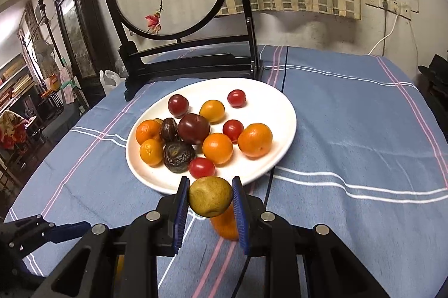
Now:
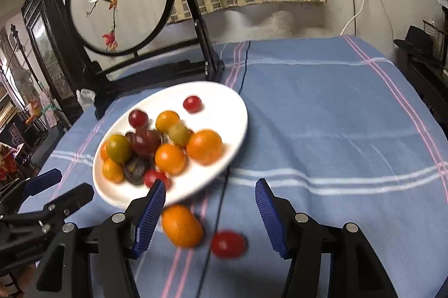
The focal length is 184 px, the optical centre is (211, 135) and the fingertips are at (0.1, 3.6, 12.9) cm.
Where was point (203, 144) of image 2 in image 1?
[257, 137]
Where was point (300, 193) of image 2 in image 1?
[339, 195]
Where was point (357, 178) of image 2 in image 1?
[384, 189]
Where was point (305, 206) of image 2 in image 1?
[342, 208]
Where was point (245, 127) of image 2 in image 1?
[294, 128]
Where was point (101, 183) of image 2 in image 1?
[136, 164]
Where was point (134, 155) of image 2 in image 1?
[178, 140]
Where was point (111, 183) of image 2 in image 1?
[148, 166]
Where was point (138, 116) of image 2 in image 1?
[180, 102]
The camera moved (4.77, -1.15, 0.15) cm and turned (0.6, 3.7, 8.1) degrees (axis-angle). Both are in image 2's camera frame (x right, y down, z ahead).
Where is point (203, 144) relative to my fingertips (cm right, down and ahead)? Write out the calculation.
Match in image 1: (257, 137)
Lens distortion: small
Without the rotation = (257, 137) rotated by (-0.6, -3.7, -8.1) degrees = (245, 133)
Shift in x = 245 - 203 = 42 px
Pixels from centre = 245 - 211 = 34 px
Depth = (focal length · move right - pixels from centre · move ahead) / shift = (184 · 4.77 - 34 · 0.15) / 42 = (877.68 - 5.1) / 42 = 872.58 / 42 = 20.8 cm
Right of the camera = (x - centre x) · depth / focal length = (203 - 211) · 20.8 / 184 = -0.9 cm
Down from the camera = (y - centre y) · depth / focal length = (144 - 135) · 20.8 / 184 = 1.0 cm
From the fingertips = (right, down, depth) - fingertips = (-0.9, 1.0, 20.8) - (0.1, 3.6, 12.9) = (-1.0, -2.6, 7.9) cm
Would the fingertips close on that exact spot? no
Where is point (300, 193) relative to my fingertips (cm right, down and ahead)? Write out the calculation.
Match in image 1: (339, 195)
Lens distortion: too large to triangulate
Depth by eye ≈ 16.6 cm
Right of the camera ≈ 9.1 cm
Down from the camera ≈ 5.9 cm
From the fingertips = (right, down, depth) - fingertips = (9.1, 5.9, 16.6) - (0.1, 3.6, 12.9) = (9.0, 2.3, 3.7) cm
Would the fingertips close on that exact spot? no
